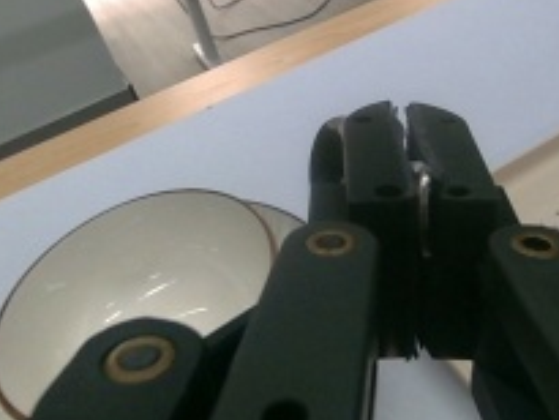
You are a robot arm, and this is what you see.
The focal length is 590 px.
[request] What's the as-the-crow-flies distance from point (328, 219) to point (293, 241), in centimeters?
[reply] 1.7 centimeters
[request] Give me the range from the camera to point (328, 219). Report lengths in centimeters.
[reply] 9.4 centimeters
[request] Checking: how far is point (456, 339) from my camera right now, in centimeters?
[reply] 9.0 centimeters
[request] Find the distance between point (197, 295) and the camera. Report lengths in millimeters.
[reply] 286 millimeters
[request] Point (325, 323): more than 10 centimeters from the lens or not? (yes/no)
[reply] no
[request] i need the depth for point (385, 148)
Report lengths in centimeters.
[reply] 10.1 centimeters
